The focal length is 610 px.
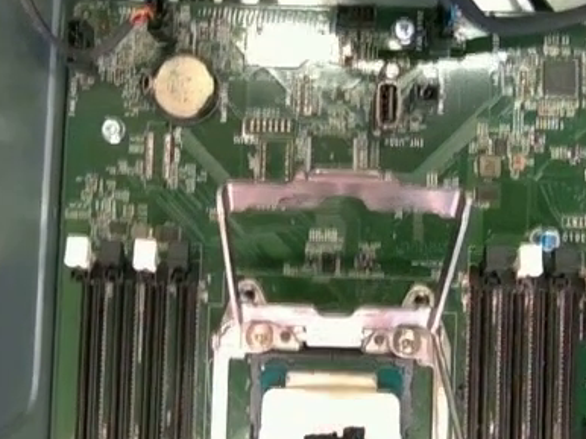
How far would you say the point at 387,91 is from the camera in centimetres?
18.5

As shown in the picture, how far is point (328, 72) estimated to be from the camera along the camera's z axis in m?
0.197

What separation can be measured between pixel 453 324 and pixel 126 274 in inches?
4.12

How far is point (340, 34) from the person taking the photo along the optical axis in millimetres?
198

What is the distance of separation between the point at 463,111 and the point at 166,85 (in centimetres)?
9.7

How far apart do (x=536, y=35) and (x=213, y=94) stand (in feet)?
0.354

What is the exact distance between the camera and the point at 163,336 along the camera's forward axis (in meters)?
0.192

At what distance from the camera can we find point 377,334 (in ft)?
0.619

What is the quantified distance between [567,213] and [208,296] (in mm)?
119

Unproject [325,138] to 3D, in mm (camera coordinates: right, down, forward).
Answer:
(11, -26, 197)

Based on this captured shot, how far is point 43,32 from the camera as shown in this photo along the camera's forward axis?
0.562ft

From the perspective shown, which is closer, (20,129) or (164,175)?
(20,129)

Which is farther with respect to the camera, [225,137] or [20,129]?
[225,137]

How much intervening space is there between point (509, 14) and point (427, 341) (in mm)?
108

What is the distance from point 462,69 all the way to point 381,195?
0.162 feet

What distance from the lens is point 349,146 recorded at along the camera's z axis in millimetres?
196

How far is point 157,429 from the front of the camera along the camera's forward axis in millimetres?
192

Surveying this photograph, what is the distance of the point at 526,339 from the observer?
0.189 m

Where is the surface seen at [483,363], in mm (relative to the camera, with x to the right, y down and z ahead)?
(60, 46, 190)

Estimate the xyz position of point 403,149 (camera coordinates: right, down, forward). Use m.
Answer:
(0.036, -0.023, 0.196)
